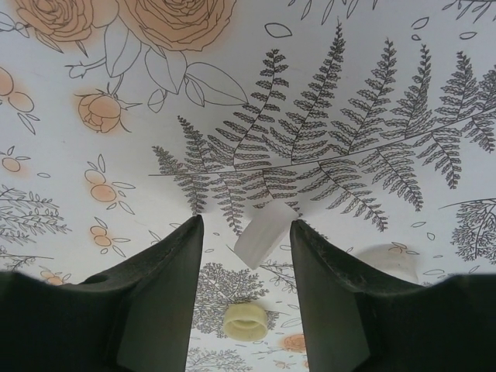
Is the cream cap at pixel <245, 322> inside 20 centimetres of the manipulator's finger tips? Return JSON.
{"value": true}
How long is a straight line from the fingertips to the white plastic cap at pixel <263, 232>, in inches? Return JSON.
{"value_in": 0.4}
